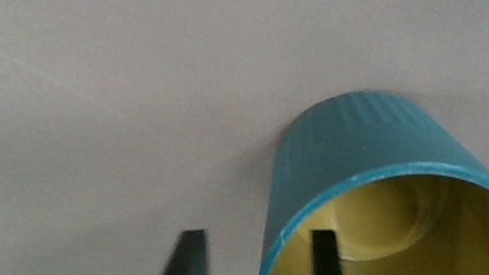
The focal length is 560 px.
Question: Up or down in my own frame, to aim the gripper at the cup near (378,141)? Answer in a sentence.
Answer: It's up in the gripper's frame.

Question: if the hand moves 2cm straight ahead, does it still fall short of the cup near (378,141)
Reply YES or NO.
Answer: NO.

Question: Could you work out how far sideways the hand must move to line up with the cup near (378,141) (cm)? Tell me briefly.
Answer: Estimate: 3.7cm right.

